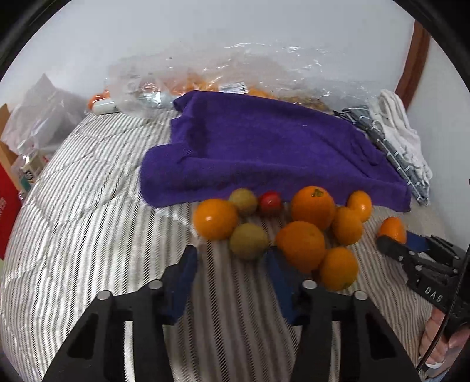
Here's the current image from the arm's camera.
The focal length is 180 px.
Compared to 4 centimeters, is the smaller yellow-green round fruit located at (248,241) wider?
no

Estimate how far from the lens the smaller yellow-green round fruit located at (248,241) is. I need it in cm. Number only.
11.8

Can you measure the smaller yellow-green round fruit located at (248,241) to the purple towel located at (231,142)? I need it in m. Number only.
0.144

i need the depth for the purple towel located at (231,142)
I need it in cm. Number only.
21.9

